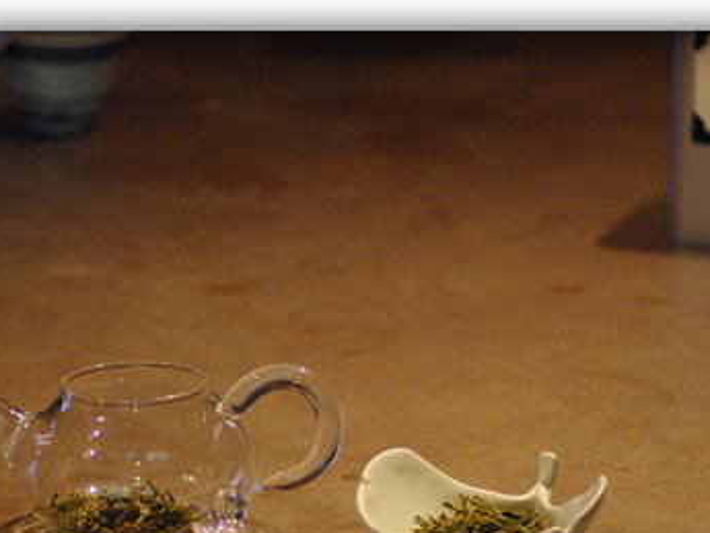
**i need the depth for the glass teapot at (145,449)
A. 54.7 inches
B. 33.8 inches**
B. 33.8 inches

